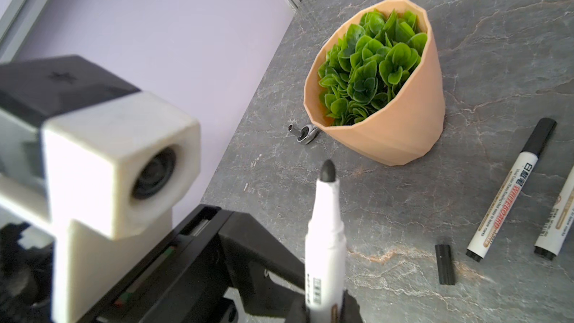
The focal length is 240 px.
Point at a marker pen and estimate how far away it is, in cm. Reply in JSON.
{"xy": [477, 250], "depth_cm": 21.7}
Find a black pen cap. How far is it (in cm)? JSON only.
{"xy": [534, 146], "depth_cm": 21.9}
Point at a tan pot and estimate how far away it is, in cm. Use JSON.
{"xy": [397, 134], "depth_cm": 22.6}
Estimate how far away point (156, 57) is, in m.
0.522
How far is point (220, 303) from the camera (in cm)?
14.4
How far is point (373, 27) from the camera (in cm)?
23.5
